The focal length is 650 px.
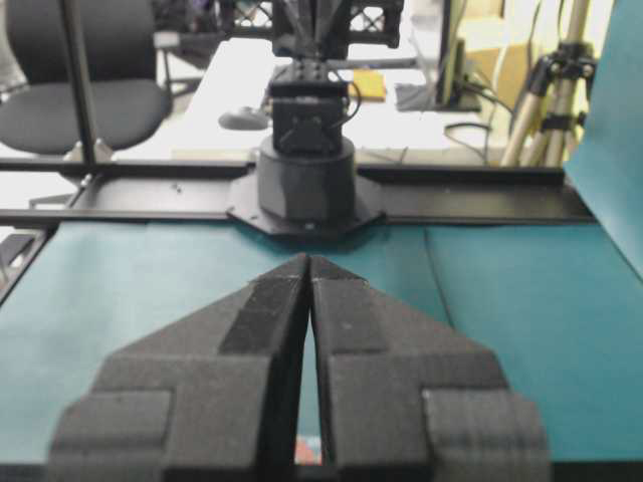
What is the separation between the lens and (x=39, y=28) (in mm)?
2045

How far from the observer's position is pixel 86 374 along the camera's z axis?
1.854 feet

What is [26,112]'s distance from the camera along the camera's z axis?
1.966 meters

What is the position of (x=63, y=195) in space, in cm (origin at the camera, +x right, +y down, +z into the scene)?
(-34.3, -7.5, 88.2)

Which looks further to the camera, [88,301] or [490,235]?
[490,235]

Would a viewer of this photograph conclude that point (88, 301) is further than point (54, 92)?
No

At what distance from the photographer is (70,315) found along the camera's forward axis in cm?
63.7

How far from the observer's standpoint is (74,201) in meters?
0.850

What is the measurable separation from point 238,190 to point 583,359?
46.0 centimetres

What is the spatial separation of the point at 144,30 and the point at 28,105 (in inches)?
16.82

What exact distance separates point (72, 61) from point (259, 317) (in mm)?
832

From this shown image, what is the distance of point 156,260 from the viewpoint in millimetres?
735

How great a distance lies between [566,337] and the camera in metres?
0.636

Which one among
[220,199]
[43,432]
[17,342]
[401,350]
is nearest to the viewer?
[401,350]

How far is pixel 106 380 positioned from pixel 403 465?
0.038 meters

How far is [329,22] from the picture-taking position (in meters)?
0.671

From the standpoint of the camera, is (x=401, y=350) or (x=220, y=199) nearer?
(x=401, y=350)

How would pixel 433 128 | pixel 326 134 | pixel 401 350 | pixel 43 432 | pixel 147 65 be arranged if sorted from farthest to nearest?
pixel 147 65
pixel 433 128
pixel 326 134
pixel 43 432
pixel 401 350

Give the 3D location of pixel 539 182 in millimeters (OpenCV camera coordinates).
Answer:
(324, -100, 955)

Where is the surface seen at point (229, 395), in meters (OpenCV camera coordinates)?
(-0.011, 0.018, 0.080)

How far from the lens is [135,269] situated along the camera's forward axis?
28.18 inches

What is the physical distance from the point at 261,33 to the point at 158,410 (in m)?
0.701

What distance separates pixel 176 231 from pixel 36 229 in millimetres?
168
